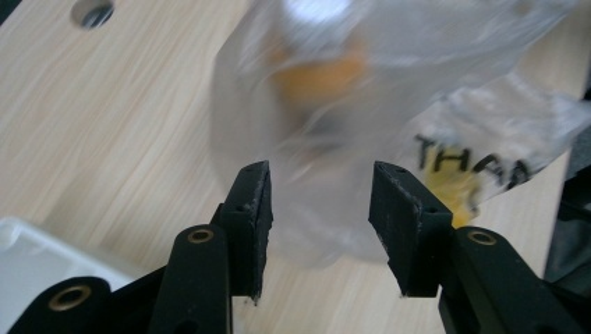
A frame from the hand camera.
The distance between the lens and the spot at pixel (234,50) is 31.6 cm.
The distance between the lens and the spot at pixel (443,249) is 7.5 cm.
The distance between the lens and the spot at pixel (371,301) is 24.9 cm.
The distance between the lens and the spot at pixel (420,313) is 24.6 cm.
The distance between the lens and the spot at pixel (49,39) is 33.1 cm.
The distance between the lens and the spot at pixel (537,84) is 29.9 cm.
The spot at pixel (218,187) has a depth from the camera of 28.0 cm.
